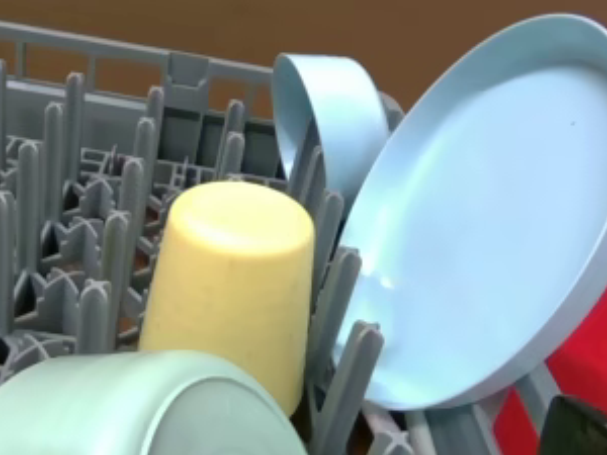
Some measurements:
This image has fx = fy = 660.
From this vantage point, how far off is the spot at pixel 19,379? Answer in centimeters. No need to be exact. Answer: approximately 17cm
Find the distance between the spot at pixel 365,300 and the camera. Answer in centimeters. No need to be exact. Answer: approximately 35cm
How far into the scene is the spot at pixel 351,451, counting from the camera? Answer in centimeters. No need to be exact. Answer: approximately 30cm
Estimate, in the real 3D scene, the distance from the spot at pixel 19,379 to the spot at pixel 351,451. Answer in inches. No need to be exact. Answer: approximately 7in
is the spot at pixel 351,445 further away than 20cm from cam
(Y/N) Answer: Y
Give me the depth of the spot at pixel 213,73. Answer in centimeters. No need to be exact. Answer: approximately 47cm
